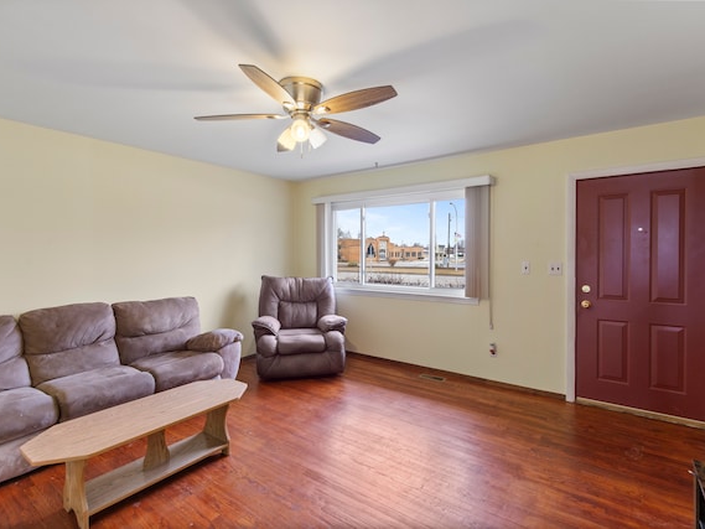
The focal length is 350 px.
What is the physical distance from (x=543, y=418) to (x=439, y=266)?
69.7 inches

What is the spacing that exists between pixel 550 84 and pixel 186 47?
6.75ft

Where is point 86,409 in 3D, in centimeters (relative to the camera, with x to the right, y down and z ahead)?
(-176, 96, 229)

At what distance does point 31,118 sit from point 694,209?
5.02m

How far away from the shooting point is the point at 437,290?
397 cm

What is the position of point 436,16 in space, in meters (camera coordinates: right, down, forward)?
(0.36, -1.07, 1.51)

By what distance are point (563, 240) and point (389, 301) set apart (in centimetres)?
191

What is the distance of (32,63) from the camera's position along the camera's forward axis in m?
1.88

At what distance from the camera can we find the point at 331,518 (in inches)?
69.0

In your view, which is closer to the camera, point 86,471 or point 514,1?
point 514,1

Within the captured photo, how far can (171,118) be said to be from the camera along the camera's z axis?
262 centimetres

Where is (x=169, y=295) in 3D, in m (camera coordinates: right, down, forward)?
(-1.92, 0.32, 3.64)

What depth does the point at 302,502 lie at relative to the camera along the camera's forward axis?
6.12 ft

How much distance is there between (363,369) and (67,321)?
110 inches

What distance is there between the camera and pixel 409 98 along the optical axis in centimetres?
230

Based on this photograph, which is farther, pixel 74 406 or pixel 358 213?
pixel 358 213

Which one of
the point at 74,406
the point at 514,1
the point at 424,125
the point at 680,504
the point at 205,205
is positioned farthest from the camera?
the point at 205,205

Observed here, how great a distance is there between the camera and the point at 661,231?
8.99ft

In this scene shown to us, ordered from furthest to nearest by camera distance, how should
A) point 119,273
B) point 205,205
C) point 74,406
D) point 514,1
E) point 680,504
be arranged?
point 205,205 > point 119,273 > point 74,406 > point 680,504 > point 514,1

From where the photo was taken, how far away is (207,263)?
13.0 feet

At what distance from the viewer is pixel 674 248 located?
269 cm

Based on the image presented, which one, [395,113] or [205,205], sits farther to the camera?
[205,205]

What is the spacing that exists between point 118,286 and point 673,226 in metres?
4.73
